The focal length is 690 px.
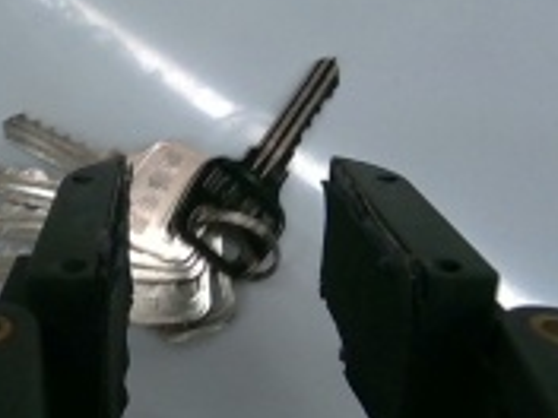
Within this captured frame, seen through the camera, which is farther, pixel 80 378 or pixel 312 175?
pixel 312 175

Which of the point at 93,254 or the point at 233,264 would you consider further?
the point at 233,264

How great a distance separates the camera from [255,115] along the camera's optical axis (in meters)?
0.153

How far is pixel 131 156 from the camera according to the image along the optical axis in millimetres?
149

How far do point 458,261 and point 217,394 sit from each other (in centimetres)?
8.3

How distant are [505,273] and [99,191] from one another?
0.097 meters

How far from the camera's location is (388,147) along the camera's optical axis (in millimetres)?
155

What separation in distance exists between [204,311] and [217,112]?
0.044 meters

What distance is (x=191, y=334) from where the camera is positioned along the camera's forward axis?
14.7 cm

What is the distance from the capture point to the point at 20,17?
0.149 meters

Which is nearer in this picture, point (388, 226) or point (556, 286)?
point (388, 226)

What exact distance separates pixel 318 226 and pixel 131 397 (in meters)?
0.054

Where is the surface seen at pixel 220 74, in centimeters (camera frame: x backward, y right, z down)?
(-15.3, -1.3, -3.0)

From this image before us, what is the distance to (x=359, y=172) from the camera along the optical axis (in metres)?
0.100

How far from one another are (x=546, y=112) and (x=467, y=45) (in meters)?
0.022

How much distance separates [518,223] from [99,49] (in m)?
0.098

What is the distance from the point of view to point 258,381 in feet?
0.485

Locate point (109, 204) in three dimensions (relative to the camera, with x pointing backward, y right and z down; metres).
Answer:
(-0.087, -0.022, -0.001)

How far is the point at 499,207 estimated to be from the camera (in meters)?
0.155

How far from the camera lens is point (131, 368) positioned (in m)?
0.146

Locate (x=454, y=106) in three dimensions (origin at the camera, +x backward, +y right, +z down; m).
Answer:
(-0.156, 0.037, -0.023)
